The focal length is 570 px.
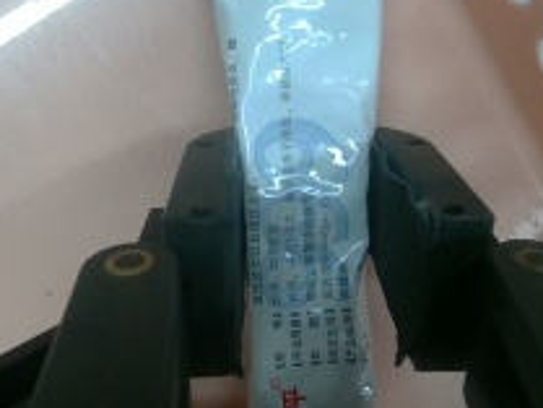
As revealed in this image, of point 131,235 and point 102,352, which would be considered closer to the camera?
point 102,352

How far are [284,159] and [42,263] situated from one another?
0.171 ft

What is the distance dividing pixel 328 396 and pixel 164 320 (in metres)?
0.041

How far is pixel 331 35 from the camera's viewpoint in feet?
0.294

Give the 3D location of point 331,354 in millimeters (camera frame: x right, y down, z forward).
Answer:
(10, 25, 92)

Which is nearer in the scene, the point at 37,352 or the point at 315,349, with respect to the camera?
the point at 37,352

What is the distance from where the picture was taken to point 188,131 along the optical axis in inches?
4.18

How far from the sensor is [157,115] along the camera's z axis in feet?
0.347

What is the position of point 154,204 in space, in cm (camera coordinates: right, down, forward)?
(-2.2, 0.0, 10.7)

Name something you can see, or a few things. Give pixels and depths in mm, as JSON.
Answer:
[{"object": "white tube", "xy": [305, 68], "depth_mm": 90}]

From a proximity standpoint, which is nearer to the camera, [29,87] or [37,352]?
[37,352]

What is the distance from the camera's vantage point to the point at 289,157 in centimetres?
9.0

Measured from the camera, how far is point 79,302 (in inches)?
2.65

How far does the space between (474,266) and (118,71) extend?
0.071m

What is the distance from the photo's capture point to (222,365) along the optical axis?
82 mm

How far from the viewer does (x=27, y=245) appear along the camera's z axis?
0.107m

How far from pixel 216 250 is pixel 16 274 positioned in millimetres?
51

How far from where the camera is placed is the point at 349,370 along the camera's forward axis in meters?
0.093
